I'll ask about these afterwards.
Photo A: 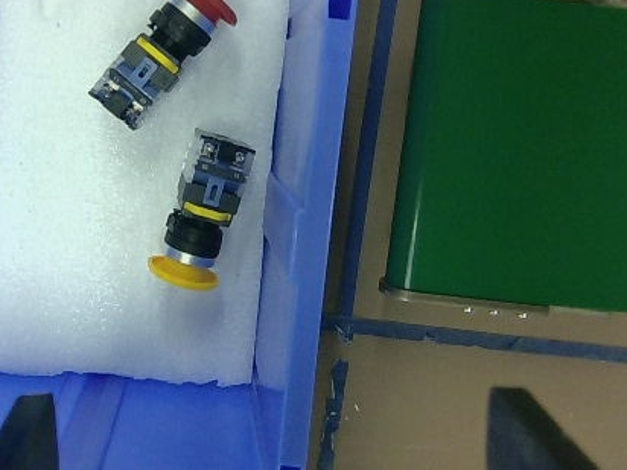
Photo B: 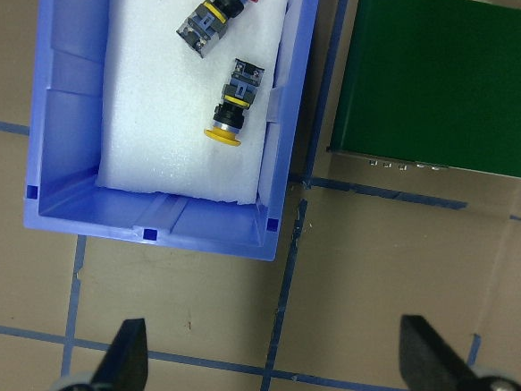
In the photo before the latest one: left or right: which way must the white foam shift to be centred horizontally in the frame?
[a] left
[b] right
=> b
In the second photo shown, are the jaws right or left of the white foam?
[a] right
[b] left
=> a
